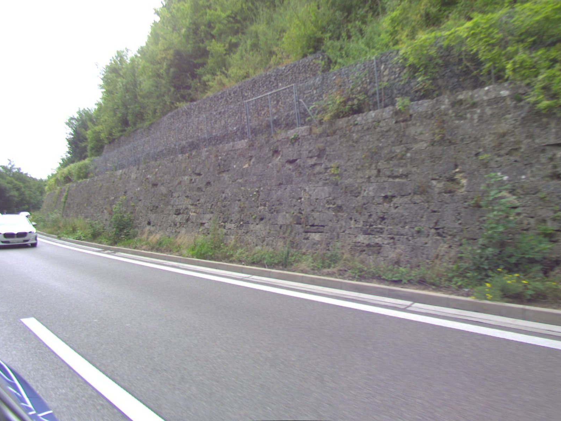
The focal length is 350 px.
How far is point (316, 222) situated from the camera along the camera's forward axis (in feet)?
28.8

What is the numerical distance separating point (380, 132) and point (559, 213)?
3884 millimetres

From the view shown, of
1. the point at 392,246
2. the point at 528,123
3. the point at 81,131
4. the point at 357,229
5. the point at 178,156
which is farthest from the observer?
the point at 81,131

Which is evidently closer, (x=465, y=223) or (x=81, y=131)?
(x=465, y=223)

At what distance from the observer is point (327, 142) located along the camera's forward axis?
9.15 meters

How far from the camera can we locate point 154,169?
647 inches

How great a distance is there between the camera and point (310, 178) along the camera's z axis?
9.32 meters

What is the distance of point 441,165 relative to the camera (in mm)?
6938

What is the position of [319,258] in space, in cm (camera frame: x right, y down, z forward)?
(93, 110, 826)

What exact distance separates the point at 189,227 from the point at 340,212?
654 centimetres

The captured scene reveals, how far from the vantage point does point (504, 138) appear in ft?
20.5

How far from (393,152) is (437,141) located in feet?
3.09

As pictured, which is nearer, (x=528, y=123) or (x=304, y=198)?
(x=528, y=123)

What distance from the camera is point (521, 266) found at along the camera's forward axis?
550cm

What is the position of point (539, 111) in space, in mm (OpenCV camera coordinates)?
(4578, -1701, 5998)

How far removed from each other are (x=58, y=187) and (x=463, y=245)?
42.6 m

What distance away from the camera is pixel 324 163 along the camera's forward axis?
9046 millimetres

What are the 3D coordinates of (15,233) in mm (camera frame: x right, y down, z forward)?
(-13652, 1166, 18628)

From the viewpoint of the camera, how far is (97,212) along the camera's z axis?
21.0 metres

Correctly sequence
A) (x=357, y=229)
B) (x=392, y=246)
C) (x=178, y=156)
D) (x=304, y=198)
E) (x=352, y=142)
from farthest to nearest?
(x=178, y=156) > (x=304, y=198) > (x=352, y=142) > (x=357, y=229) > (x=392, y=246)

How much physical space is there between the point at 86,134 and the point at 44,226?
8.76m

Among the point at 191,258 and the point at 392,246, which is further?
the point at 191,258

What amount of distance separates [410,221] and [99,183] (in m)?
20.7
